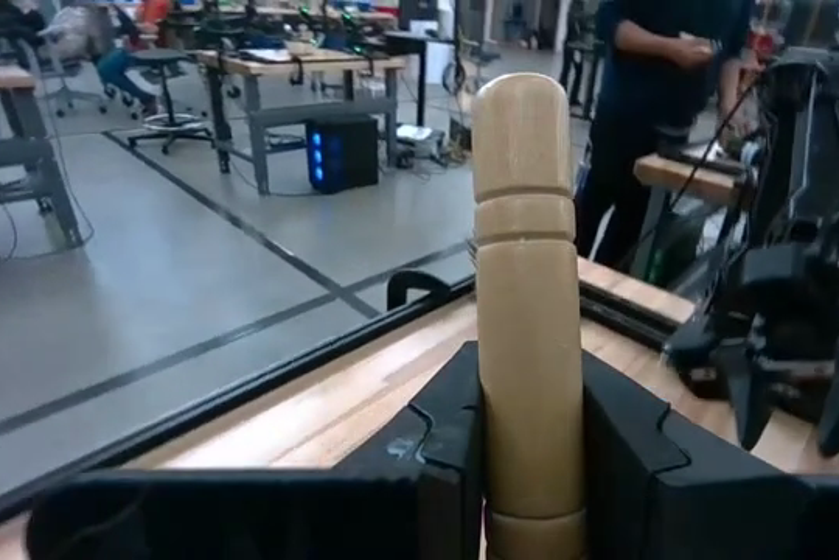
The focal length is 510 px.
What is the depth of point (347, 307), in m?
2.350
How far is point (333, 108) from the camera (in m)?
3.445
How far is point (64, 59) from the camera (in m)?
3.989
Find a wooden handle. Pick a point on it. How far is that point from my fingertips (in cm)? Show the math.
Where the fingertips would meet: at (517, 372), depth ≈ 11.0 cm
Wooden handle: at (521, 140), depth ≈ 8.4 cm
Ahead = object depth - fingertip depth = 8.4 - 11.0 = -2.6 cm
Right of the fingertips ≈ -0.2 cm
Down from the fingertips ≈ -4.3 cm
Distance = sqrt(ahead^2 + right^2 + down^2) = sqrt((-2.6)^2 + (-0.2)^2 + (-4.3)^2) = 5.0 cm
